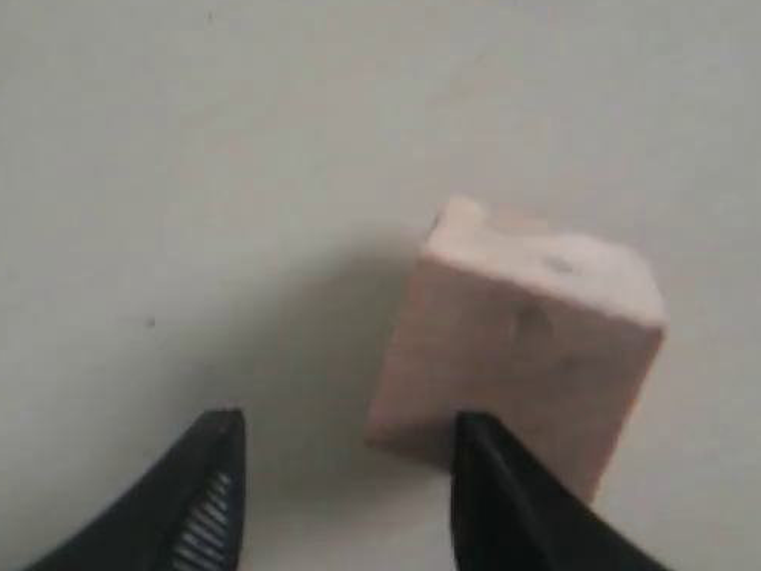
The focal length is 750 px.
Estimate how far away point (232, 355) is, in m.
0.171
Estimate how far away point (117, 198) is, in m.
0.175
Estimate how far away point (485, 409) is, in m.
0.113
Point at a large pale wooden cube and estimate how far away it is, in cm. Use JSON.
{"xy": [530, 324], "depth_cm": 10.8}
